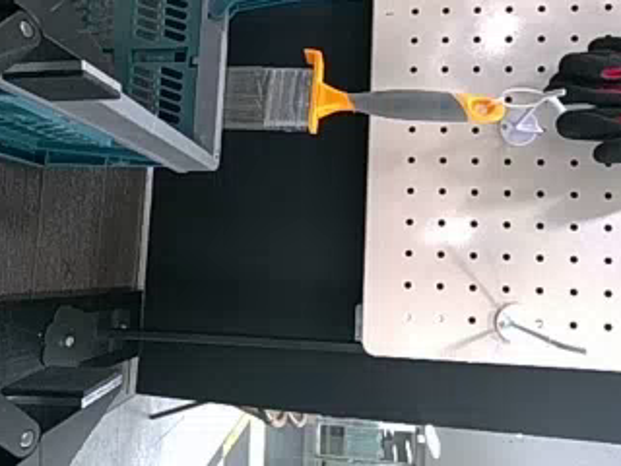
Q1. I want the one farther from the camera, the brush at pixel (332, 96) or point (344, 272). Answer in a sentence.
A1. The farther one is point (344, 272).

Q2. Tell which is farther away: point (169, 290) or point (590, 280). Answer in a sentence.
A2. I'd go with point (169, 290).

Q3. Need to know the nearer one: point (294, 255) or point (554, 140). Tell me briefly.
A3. point (554, 140)

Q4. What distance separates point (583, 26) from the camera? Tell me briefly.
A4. Approximately 14.5 inches.

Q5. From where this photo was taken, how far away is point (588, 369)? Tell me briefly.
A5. 14.7 inches from the camera.

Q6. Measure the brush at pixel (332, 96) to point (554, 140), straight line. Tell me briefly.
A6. approx 8.4 inches

